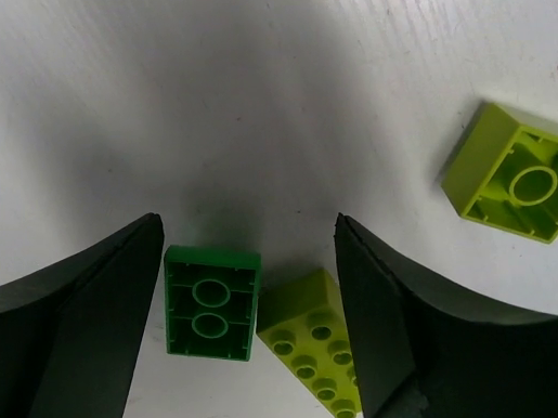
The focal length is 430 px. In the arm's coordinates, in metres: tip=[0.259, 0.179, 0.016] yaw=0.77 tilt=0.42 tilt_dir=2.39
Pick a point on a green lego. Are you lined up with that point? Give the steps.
Green lego: at (521, 174)
Going straight down, the gripper lands at: (248, 214)
Offset right in the image ≈ 0.079 m
Offset up in the image ≈ 0.030 m
Image right, in the arm's axes = (cos(yaw), sin(yaw)) = (cos(0.77), sin(0.77)) = (0.718, 0.696)
Image up, in the arm's axes = (-sin(yaw), cos(yaw)) = (-0.696, 0.718)
Move = offset right · image right + offset up · image up = 0.079 · (0.718, 0.696) + 0.030 · (-0.696, 0.718) = (0.036, 0.077) m
New position = tip + move = (0.259, 0.179) + (0.036, 0.077) = (0.295, 0.256) m
Length of the move = √(0.036² + 0.077²) = 0.085 m
Lined up (within 0.02 m)? 0.085 ≥ 0.02, so no
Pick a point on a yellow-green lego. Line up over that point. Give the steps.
Yellow-green lego: at (302, 327)
Going straight down, the gripper lands at: (248, 214)
Offset right in the image ≈ 0.020 m
Offset up in the image ≈ -0.038 m
Image right, in the arm's axes = (cos(yaw), sin(yaw)) = (cos(0.77), sin(0.77)) = (0.718, 0.696)
Image up, in the arm's axes = (-sin(yaw), cos(yaw)) = (-0.696, 0.718)
Move = offset right · image right + offset up · image up = 0.020 · (0.718, 0.696) + (-0.038) · (-0.696, 0.718) = (0.041, -0.013) m
New position = tip + move = (0.259, 0.179) + (0.041, -0.013) = (0.300, 0.166) m
Length of the move = √(0.041² + (-0.013)²) = 0.043 m
Lined up before moving (within 0.02 m)? 0.043 ≥ 0.02, so no
